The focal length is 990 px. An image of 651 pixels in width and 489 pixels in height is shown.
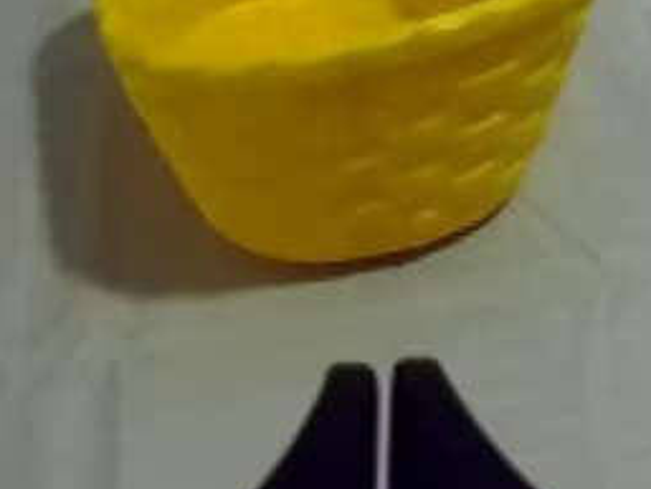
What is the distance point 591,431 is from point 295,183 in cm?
13.5

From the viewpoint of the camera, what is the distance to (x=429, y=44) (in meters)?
0.307

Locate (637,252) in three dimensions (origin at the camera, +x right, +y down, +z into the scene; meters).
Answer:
(0.125, 0.004, 0.383)

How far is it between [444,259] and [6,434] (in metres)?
0.183

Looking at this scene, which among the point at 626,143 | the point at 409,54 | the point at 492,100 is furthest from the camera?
the point at 626,143

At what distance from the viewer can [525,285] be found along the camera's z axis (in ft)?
1.239

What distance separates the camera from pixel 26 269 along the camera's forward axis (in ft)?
1.328

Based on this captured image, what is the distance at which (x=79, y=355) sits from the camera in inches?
14.51

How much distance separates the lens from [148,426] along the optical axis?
344 millimetres

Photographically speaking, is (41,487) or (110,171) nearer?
(41,487)

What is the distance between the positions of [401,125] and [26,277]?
0.176 metres

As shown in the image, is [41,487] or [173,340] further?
[173,340]

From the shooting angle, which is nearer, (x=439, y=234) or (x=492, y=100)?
(x=492, y=100)

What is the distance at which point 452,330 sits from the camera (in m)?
0.365

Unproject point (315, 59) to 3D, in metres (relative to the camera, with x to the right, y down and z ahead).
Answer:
(-0.003, -0.057, 0.302)

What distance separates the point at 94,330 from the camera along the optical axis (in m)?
0.378

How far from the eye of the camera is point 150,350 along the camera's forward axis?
14.50 inches

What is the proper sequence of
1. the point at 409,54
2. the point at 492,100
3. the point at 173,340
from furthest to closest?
the point at 173,340
the point at 492,100
the point at 409,54

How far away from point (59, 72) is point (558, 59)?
27.6cm

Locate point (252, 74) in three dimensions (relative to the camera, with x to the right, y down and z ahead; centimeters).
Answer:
(-2.3, -5.3, 30.4)

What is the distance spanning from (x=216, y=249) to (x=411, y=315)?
0.087 metres

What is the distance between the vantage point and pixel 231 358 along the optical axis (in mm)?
364

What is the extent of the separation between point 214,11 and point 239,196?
194 millimetres
